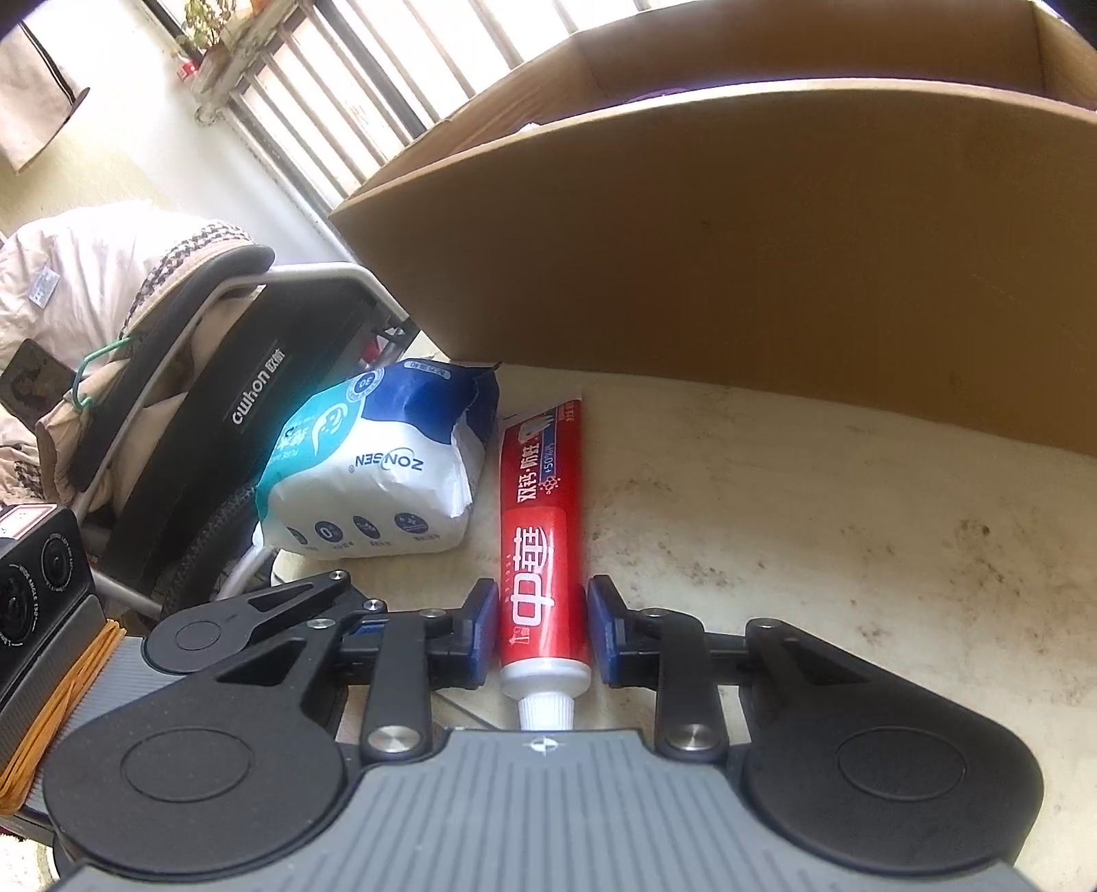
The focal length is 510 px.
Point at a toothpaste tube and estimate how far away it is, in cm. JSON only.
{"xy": [542, 605], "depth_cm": 12.6}
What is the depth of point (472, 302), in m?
0.223
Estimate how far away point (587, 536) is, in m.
0.181
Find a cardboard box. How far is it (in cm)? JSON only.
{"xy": [885, 243], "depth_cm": 9.8}
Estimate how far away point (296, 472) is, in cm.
19.5
